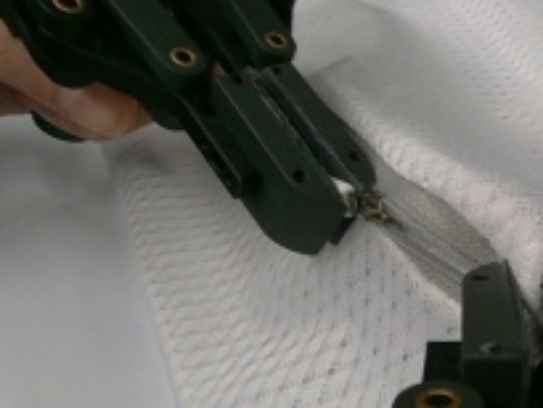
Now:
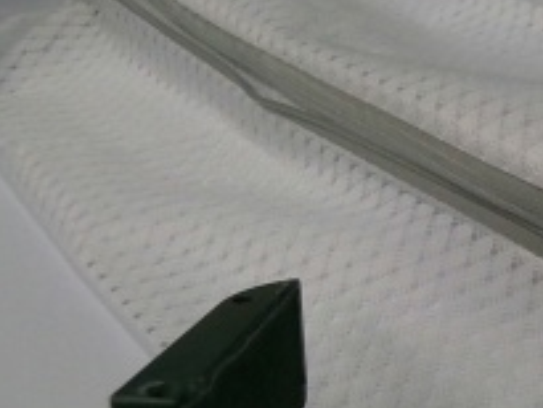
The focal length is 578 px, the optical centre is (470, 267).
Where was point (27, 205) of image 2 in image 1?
[180, 293]
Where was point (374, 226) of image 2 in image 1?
hidden
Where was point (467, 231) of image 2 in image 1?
out of view
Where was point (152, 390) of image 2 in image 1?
on the gripper
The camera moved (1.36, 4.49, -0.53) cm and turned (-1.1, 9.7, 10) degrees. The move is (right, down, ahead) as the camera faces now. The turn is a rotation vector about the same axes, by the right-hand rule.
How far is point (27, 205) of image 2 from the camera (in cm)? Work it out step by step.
Same point in image 1: (180, 293)
Lens distortion: small
Corrected for the turn = (180, 293) rotated by (1.1, -9.7, -10) degrees = (55, 349)
Shift in y = 349 - 205 = 144 px
Pixels from centre = 349 - 267 = 82 px
Depth = (focal length × move down - pixels from centre × move ahead) / shift = (578 × 4.49 - 82 × (-0.53)) / 144 = (2595.22 - (-43.46)) / 144 = 2638.68 / 144 = 18.3 cm
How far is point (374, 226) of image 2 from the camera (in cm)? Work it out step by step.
Same point in image 1: hidden, so can't triangulate
Depth ≈ 16.1 cm
